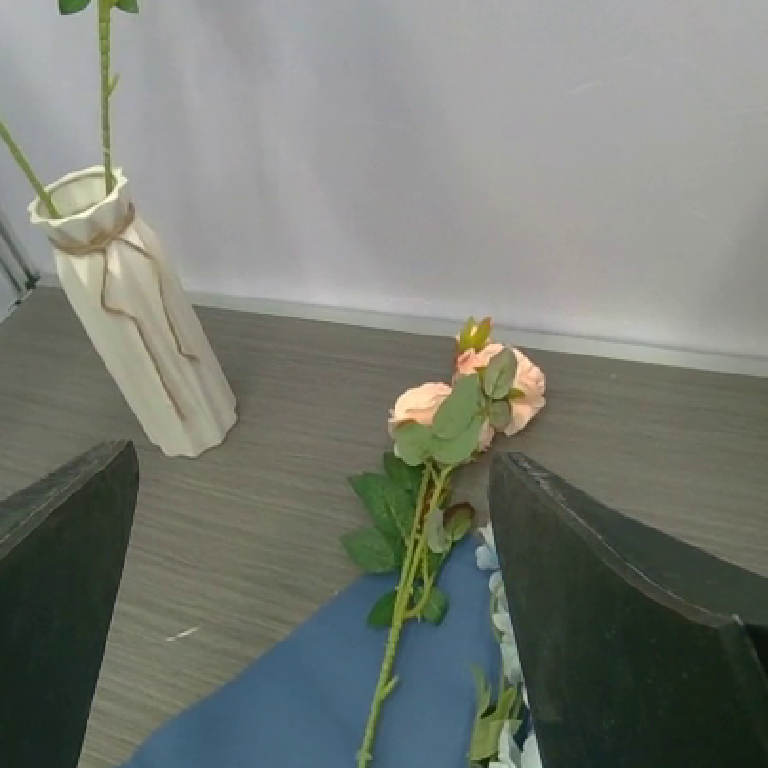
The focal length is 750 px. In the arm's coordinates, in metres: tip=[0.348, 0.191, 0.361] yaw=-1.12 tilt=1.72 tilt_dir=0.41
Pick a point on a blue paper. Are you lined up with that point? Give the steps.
Blue paper: pixel (257, 761)
Spot straight below the gripper: below the image
Gap right in the image: about -0.116 m
Gap up in the image: about 0.082 m
Image right, in the arm's axes = (cos(yaw), sin(yaw)) = (cos(-1.12), sin(-1.12)) = (0.436, -0.900)
Image up, in the arm's axes = (-sin(yaw), cos(yaw)) = (0.900, 0.436)
Move = gap right * image right + gap up * image up = -0.116 * (0.436, -0.900) + 0.082 * (0.900, 0.436) = (0.023, 0.140) m
New position = tip + move = (0.348, 0.191) + (0.023, 0.140) = (0.371, 0.331) m
Distance to move = sqrt(0.023^2 + 0.140^2) = 0.142 m
Lined up (within 0.02 m)? 0.142 >= 0.02, so no
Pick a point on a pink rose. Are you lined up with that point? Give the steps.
Pink rose: pixel (419, 402)
Spot straight below the gripper: below the image
Gap right in the image: about 0.012 m
Gap up in the image: about 0.304 m
Image right, in the arm's axes = (cos(yaw), sin(yaw)) = (cos(-1.12), sin(-1.12)) = (0.436, -0.900)
Image up, in the arm's axes = (-sin(yaw), cos(yaw)) = (0.900, 0.436)
Move = gap right * image right + gap up * image up = 0.012 * (0.436, -0.900) + 0.304 * (0.900, 0.436) = (0.279, 0.122) m
New position = tip + move = (0.348, 0.191) + (0.279, 0.122) = (0.627, 0.313) m
Distance to move = sqrt(0.279^2 + 0.122^2) = 0.305 m
Lined up (within 0.02 m)? 0.305 >= 0.02, so no
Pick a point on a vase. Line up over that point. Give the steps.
Vase: pixel (122, 288)
Spot straight below the gripper: below the image
Gap right in the image: about -0.172 m
Gap up in the image: about 0.327 m
Image right, in the arm's axes = (cos(yaw), sin(yaw)) = (cos(-1.12), sin(-1.12)) = (0.436, -0.900)
Image up, in the arm's axes = (-sin(yaw), cos(yaw)) = (0.900, 0.436)
Move = gap right * image right + gap up * image up = -0.172 * (0.436, -0.900) + 0.327 * (0.900, 0.436) = (0.219, 0.297) m
New position = tip + move = (0.348, 0.191) + (0.219, 0.297) = (0.567, 0.488) m
Distance to move = sqrt(0.219^2 + 0.297^2) = 0.369 m
Lined up before moving (within 0.02 m)? 0.369 >= 0.02, so no
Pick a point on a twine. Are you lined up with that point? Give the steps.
Twine: pixel (101, 244)
Spot straight below the gripper: below the image
Gap right in the image: about -0.174 m
Gap up in the image: about 0.331 m
Image right, in the arm's axes = (cos(yaw), sin(yaw)) = (cos(-1.12), sin(-1.12)) = (0.436, -0.900)
Image up, in the arm's axes = (-sin(yaw), cos(yaw)) = (0.900, 0.436)
Move = gap right * image right + gap up * image up = -0.174 * (0.436, -0.900) + 0.331 * (0.900, 0.436) = (0.222, 0.301) m
New position = tip + move = (0.348, 0.191) + (0.222, 0.301) = (0.570, 0.492) m
Distance to move = sqrt(0.222^2 + 0.301^2) = 0.374 m
Lined up (within 0.02 m)? 0.374 >= 0.02, so no
